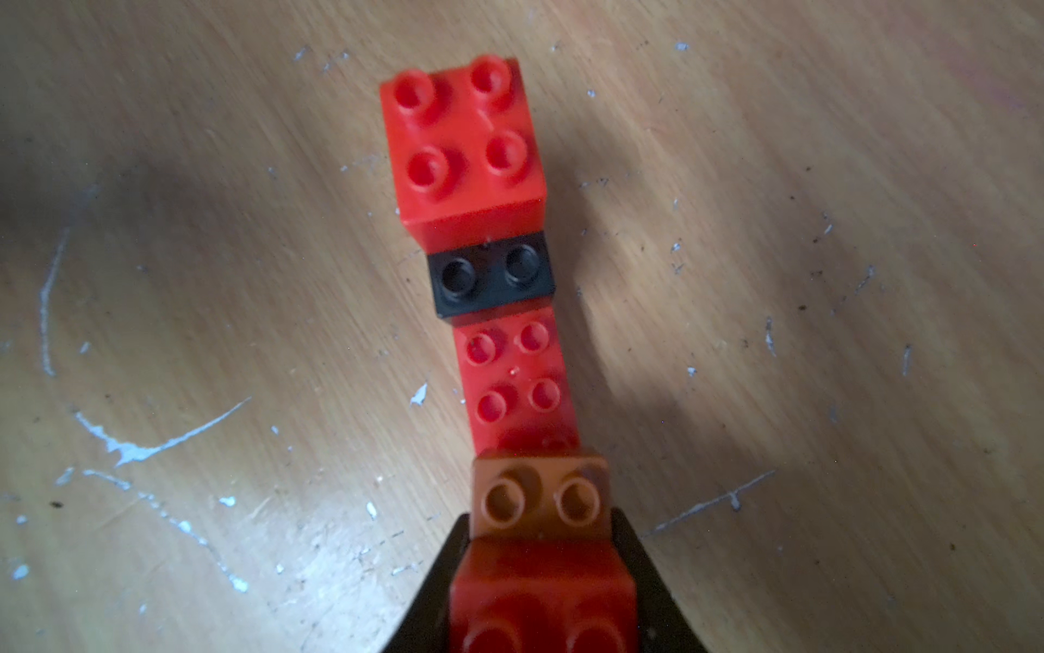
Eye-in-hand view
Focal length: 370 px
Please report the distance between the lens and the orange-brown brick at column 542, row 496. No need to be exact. 7 cm
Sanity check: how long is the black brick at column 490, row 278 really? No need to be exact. 3 cm
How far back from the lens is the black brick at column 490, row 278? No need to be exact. 9 cm
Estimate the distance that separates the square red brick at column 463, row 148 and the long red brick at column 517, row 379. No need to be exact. 5 cm
